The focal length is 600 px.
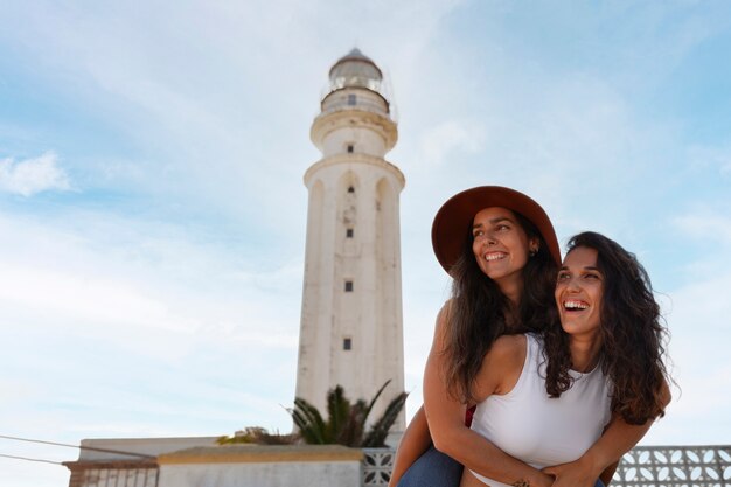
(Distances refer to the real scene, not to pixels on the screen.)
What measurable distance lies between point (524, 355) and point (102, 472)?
587 inches

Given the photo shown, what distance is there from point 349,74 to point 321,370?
13.9 meters

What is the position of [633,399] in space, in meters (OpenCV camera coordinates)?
(0.82, 0.48, 1.84)

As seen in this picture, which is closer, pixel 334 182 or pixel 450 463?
pixel 450 463

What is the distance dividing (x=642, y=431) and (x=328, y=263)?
66.5 feet

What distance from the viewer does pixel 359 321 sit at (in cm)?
2120

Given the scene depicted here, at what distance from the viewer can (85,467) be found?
14.4m

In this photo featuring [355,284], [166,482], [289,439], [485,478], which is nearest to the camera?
[485,478]

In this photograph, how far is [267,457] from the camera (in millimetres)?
8180

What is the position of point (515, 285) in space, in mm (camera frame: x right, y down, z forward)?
(579, 162, 2311)

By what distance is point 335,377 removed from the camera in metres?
20.3

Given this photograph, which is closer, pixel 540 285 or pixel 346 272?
pixel 540 285

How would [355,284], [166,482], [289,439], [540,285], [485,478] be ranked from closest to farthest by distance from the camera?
[485,478] < [540,285] < [166,482] < [289,439] < [355,284]

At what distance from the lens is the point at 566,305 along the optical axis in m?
1.93

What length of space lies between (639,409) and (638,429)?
0.12 metres

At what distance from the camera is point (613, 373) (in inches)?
73.0

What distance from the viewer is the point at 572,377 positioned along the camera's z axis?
187cm

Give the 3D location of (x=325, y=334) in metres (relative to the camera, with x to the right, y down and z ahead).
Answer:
(-1.42, 3.21, 21.08)

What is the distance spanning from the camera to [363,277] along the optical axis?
21.8 m

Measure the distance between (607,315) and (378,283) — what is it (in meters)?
20.3

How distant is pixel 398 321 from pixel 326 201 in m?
5.41

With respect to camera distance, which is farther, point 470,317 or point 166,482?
point 166,482

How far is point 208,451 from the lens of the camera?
8352mm
